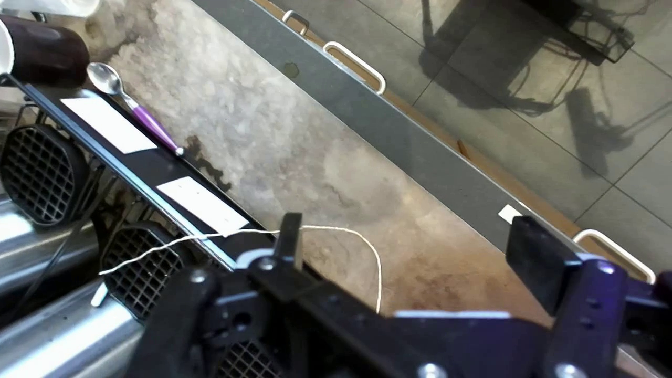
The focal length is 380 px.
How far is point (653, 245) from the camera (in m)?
1.115
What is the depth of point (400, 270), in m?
0.439
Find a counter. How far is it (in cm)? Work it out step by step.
Pixel: (378, 123)
Opposite edges: (263, 224), (366, 87)
Apparent size = sqrt((366 - 263)^2 + (224 - 87)^2) = 171 px
Physical size ≈ 20.6 cm
Distance from the camera = focal length * physical size / apparent size = 380 * 20.6 / 171 = 45.8 cm
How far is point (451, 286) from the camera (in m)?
0.427
